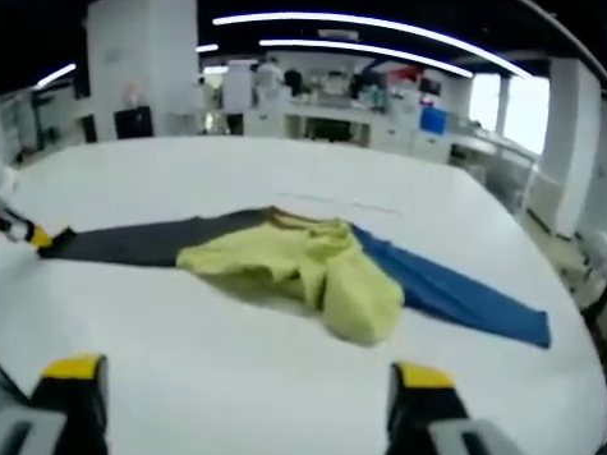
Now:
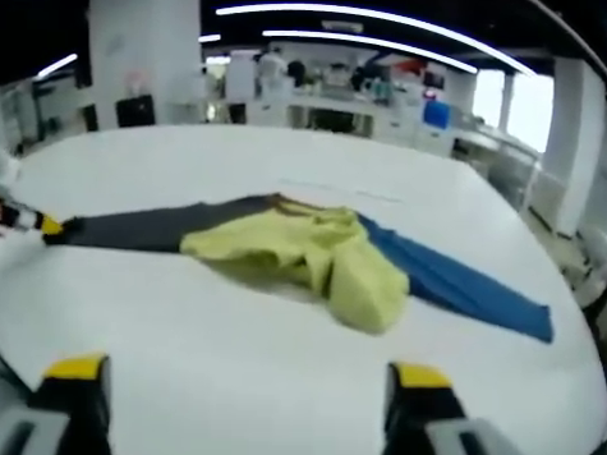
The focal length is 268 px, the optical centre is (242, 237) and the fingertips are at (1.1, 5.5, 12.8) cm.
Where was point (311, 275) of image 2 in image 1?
[305, 289]
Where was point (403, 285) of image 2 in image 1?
[397, 297]
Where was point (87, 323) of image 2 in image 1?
[83, 335]
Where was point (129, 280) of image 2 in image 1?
[125, 294]
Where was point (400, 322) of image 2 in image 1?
[395, 334]
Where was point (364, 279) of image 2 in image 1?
[358, 292]
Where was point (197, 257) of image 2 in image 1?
[193, 272]
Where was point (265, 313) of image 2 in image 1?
[259, 327]
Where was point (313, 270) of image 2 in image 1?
[307, 284]
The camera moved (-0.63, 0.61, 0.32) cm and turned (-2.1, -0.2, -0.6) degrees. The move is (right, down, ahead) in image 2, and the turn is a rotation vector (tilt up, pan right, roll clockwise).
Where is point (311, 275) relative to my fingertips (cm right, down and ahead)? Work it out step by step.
Same point in image 1: (305, 289)
Lens distortion: small
With the camera's turn undone = (305, 289) rotated by (2.1, 0.2, 0.6) degrees = (305, 280)
Shift in x = 305 − 311 = -6 px, too small to triangulate
Depth ≈ 29.2 cm
Right of the camera ≈ 7.7 cm
Down from the camera ≈ 4.2 cm
From the fingertips = (right, down, depth) − fingertips = (7.7, 4.2, 29.2) − (1.1, 5.5, 12.8) = (6.6, -1.3, 16.4) cm
Between the fingers? no
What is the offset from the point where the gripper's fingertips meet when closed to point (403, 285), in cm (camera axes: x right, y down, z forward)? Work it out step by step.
Same point in image 1: (397, 297)
Lens distortion: too large to triangulate
Depth ≈ 28.6 cm
Right of the camera ≈ 19.8 cm
Down from the camera ≈ 6.0 cm
From the fingertips = (right, down, depth) − fingertips = (19.8, 6.0, 28.6) − (1.1, 5.5, 12.8) = (18.7, 0.5, 15.8) cm
Between the fingers? no
